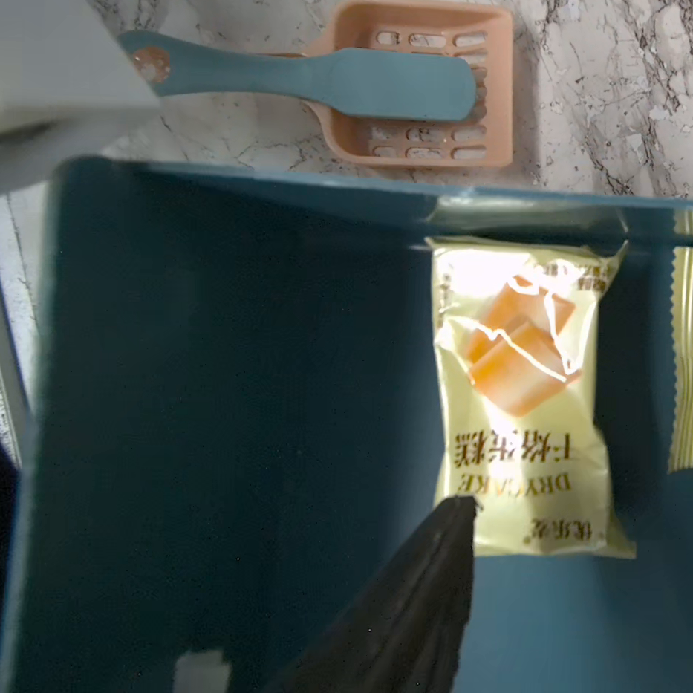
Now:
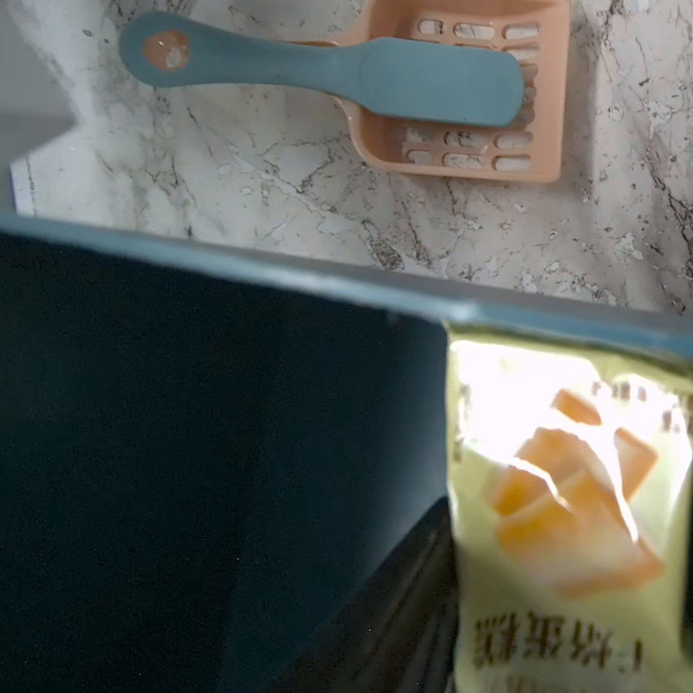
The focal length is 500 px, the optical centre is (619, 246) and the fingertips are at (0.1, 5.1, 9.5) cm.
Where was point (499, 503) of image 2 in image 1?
[469, 355]
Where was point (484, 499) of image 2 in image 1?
[459, 353]
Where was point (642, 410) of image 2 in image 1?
[565, 279]
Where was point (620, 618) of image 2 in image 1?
[554, 421]
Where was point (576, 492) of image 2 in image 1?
[522, 337]
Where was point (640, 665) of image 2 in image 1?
[569, 452]
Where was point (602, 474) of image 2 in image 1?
[541, 322]
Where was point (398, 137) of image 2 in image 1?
[364, 135]
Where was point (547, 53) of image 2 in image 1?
[494, 58]
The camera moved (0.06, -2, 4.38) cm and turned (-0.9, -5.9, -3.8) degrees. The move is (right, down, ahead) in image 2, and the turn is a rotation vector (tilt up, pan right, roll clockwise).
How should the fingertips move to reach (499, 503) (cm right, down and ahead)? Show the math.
In image 1: (469, 355)
Lens distortion: small
Without the rotation = (469, 355) rotated by (0.9, 5.9, 3.8) degrees = (518, 336)
Disparity in y = 336 - 503 = -167 px
Pixels from centre = 336 - 246 = 90 px
Depth = (focal length · move down - pixels from centre · move ahead) / disparity = (500 · (-2) - 90 · 4.38) / (-167) = (-1000 - 394.2) / (-167) = -1394.2 / (-167) = 8.3 cm
Right of the camera ≈ -2.0 cm
Down from the camera ≈ 4.0 cm
Offset = (right, down, depth) - fingertips = (-2.0, 4.0, 8.3) - (0.1, 5.1, 9.5) = (-2.1, -1.1, -1.2) cm
Between the fingers? maybe
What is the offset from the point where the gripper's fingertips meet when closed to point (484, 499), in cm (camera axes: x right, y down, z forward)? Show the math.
In image 1: (459, 353)
Lens distortion: small
Without the rotation = (459, 353) rotated by (0.9, 5.9, 3.8) degrees = (508, 333)
Disparity in y = 333 - 499 = -166 px
Pixels from centre = 333 - 246 = 87 px
Depth = (focal length · move down - pixels from centre · move ahead) / disparity = (500 · (-2) - 87 · 4.38) / (-166) = (-1000 - 381.06) / (-166) = -1381.06 / (-166) = 8.3 cm
Right of the camera ≈ -2.2 cm
Down from the camera ≈ 3.9 cm
Offset = (right, down, depth) - fingertips = (-2.2, 3.9, 8.3) - (0.1, 5.1, 9.5) = (-2.3, -1.2, -1.2) cm
Between the fingers? maybe
